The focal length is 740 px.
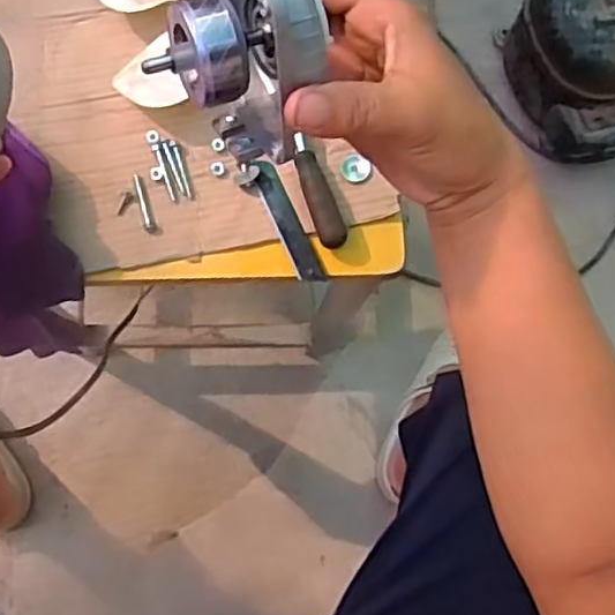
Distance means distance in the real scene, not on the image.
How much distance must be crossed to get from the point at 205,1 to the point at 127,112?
10.28 inches

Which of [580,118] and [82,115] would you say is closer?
[82,115]

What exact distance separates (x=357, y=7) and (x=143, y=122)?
0.796 feet

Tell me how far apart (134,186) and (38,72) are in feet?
0.376

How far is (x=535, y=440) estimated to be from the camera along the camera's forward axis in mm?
361

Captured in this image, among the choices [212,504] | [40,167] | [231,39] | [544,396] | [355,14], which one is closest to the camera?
[231,39]

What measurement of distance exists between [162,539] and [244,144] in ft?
2.173

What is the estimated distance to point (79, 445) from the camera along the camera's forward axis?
0.875 meters

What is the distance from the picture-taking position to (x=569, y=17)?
84.6 cm

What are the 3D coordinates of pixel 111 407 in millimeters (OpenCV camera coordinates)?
(-238, 120, 882)

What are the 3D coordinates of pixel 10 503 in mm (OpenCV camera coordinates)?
(-324, 213, 799)

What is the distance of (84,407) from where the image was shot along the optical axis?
2.883ft

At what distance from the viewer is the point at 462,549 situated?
472mm

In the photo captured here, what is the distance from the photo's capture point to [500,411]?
373mm

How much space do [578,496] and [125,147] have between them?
1.180ft

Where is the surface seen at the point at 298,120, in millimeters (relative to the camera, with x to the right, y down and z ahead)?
(-4, -70, 272)

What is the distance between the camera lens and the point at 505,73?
1011mm

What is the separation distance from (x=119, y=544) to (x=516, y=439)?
0.627 meters

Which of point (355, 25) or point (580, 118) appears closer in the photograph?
point (355, 25)

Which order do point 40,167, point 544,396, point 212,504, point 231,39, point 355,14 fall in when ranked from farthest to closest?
point 212,504
point 40,167
point 544,396
point 355,14
point 231,39

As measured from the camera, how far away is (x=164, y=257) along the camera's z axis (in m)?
0.501

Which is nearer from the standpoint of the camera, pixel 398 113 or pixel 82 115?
pixel 398 113

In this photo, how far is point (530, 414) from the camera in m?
0.360
